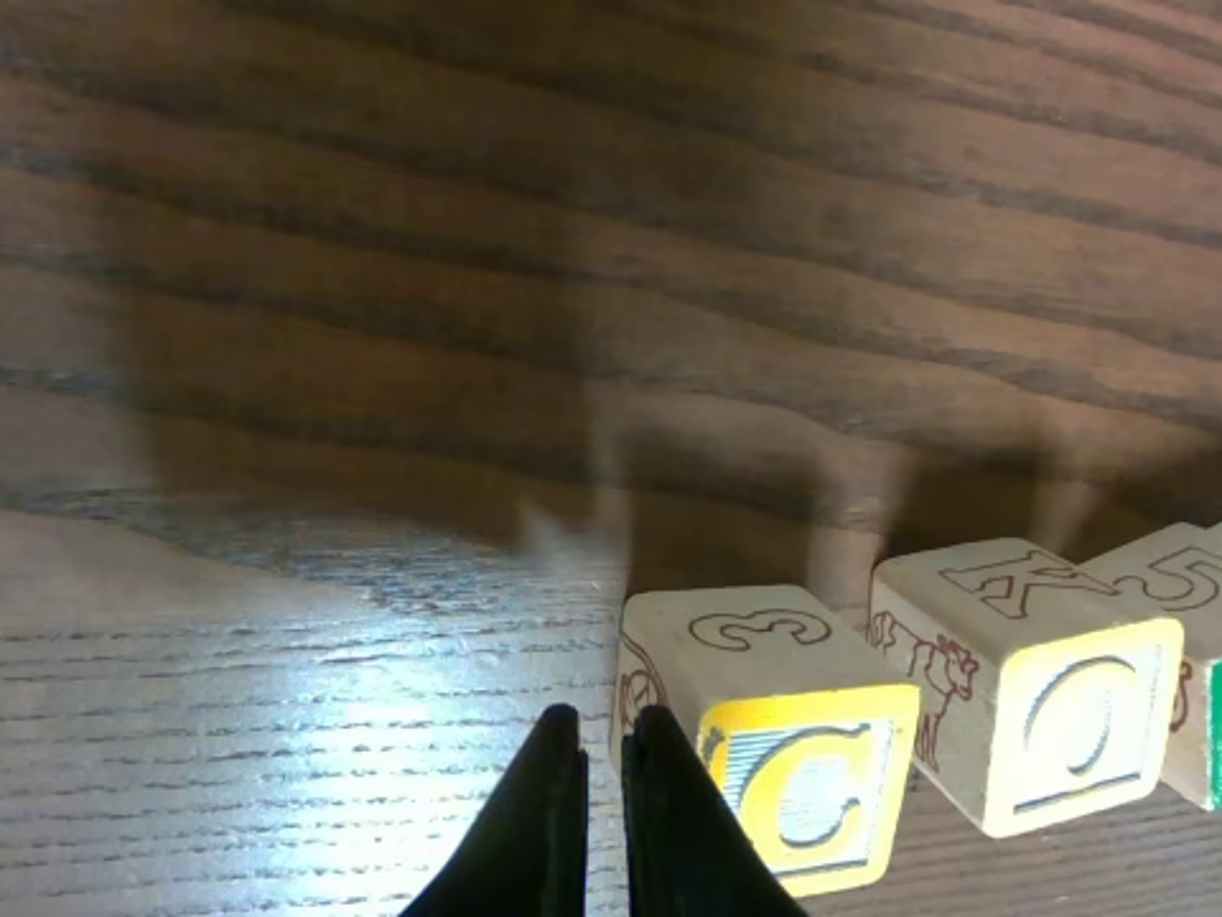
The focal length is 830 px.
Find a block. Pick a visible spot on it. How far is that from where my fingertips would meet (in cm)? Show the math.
Where the fingertips would meet: at (591, 753), depth ≈ 9.5 cm
Block: at (793, 709), depth ≈ 9.7 cm
Forward = object depth − fingertip depth = 9.7 − 9.5 = 0.2 cm
Right of the fingertips ≈ 2.4 cm
Down from the fingertips ≈ -0.5 cm
Straight-line distance = √(forward² + right² + down²) = √(0.2² + 2.4² + (-0.5)²) = 2.5 cm
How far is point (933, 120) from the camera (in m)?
0.114
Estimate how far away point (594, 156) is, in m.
0.103
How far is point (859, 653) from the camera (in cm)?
10.7
